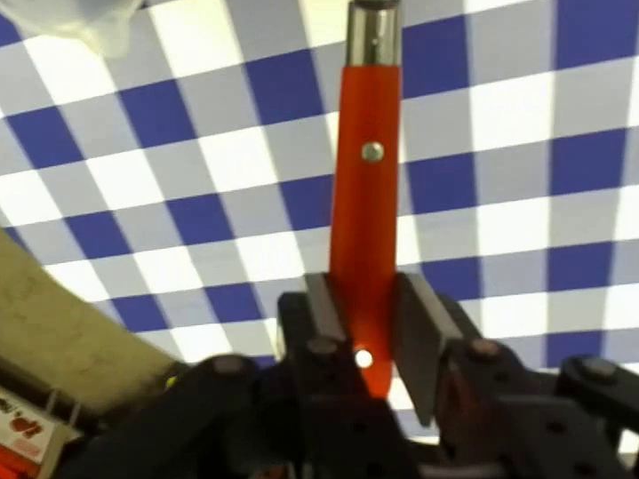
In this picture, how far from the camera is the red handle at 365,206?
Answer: 155 millimetres.
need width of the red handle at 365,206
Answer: 15 millimetres.
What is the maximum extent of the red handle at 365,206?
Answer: 68 millimetres.
